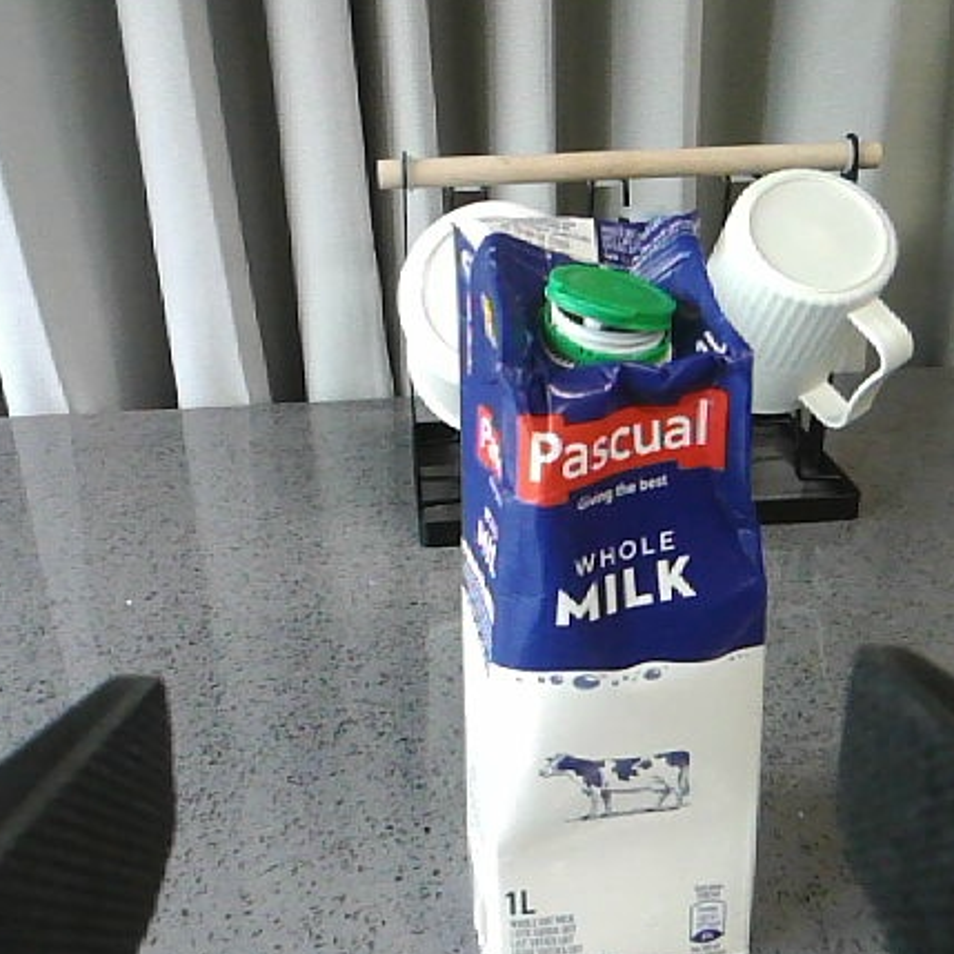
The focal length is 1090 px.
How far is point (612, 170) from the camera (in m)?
0.530
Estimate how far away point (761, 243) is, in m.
0.481
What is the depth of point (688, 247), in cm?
27.4
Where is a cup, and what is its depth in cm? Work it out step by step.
Location: (803, 256)
Edges: (775, 175), (856, 417)
Size in pixels = √((856 - 775)² + (417 - 175)²) = 255 px
Actual size ≈ 11.9 cm
Depth = focal length · actual size / size in pixels = 1090 · 11.9 / 255 = 50.9 cm
